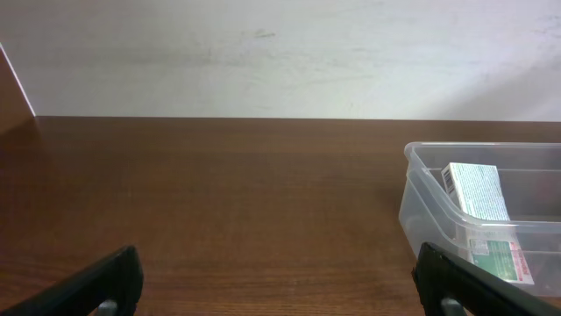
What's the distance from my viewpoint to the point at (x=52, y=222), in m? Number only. 0.351
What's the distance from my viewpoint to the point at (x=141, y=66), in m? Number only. 0.592
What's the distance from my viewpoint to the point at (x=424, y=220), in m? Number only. 0.274
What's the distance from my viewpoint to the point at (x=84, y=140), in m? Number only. 0.541
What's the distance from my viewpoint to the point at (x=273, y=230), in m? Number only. 0.342
